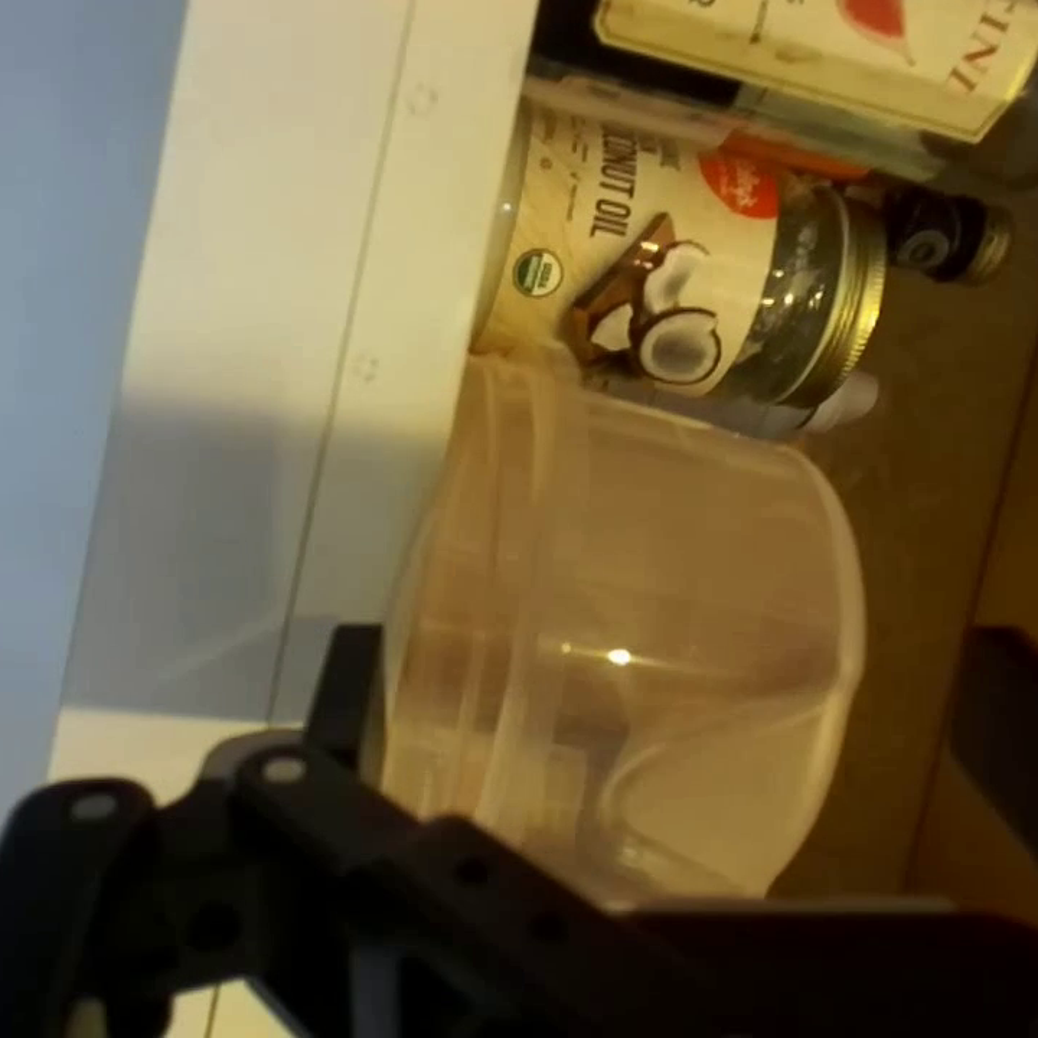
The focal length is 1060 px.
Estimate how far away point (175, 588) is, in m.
0.16
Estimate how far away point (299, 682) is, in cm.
16.3
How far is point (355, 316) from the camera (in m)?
0.16
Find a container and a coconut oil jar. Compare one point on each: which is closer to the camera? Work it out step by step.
Container: pixel (629, 622), depth ≈ 17.3 cm
Coconut oil jar: pixel (686, 271), depth ≈ 30.5 cm
Compare the depths: 17.3 < 30.5
Answer: container
